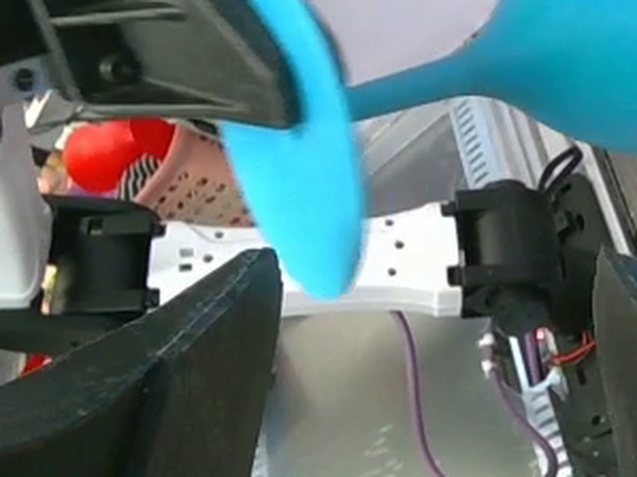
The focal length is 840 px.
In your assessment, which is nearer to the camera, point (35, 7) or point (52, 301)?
point (35, 7)

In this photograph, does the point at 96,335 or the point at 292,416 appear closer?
the point at 96,335

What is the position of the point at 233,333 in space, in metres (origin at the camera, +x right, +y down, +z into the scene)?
(-0.011, 0.013, 0.120)

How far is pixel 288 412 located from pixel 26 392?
2.660ft

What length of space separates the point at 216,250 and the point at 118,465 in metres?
0.456

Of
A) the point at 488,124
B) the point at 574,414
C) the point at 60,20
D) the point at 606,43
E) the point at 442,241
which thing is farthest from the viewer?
the point at 488,124

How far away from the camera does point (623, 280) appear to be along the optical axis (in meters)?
0.120

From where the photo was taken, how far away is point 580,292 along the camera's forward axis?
570mm

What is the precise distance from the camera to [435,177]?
799 millimetres

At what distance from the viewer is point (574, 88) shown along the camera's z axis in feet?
0.624

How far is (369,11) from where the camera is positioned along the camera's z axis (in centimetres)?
77.4

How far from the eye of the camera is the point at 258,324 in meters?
0.135

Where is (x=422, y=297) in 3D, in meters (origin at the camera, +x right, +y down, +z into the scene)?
(0.066, 0.036, 0.526)

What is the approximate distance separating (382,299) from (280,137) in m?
0.365

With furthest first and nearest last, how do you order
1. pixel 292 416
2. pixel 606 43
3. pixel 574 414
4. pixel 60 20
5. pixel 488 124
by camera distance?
pixel 292 416
pixel 488 124
pixel 574 414
pixel 60 20
pixel 606 43

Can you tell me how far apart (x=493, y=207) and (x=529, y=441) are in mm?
203

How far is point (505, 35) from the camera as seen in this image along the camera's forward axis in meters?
0.191

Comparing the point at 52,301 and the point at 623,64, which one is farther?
the point at 52,301

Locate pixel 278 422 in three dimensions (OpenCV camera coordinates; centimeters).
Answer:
(-3.8, 18.8, 89.3)

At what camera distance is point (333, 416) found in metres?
0.824

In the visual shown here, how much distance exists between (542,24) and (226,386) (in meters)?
0.117

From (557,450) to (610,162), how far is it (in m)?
0.223

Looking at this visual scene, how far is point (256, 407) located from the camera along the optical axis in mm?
134
